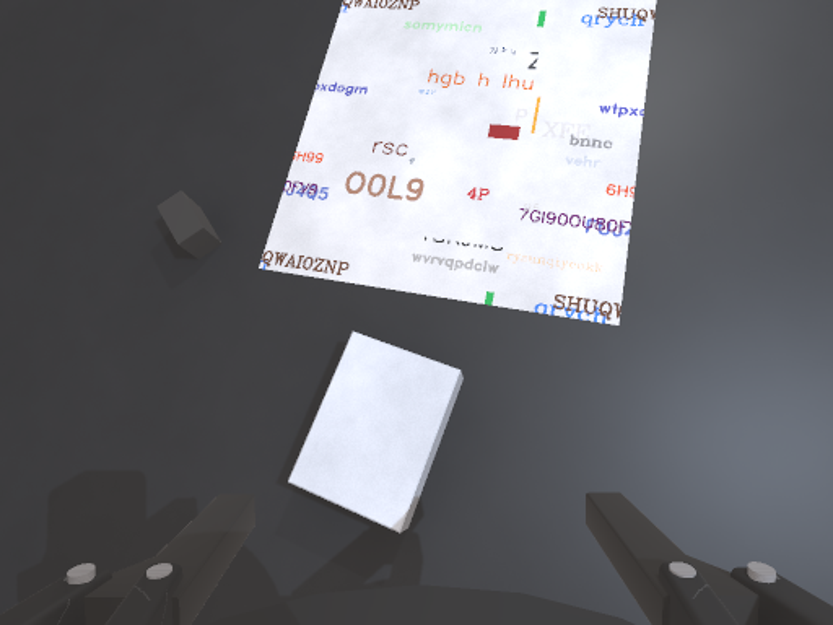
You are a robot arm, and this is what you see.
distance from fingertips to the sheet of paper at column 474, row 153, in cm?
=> 23.4
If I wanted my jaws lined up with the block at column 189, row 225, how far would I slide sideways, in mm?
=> left: 136
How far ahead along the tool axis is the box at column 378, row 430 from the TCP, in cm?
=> 10.9
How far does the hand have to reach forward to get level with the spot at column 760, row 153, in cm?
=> 16.1
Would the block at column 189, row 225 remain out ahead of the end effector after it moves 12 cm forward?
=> Yep.
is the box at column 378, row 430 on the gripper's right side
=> Nope.
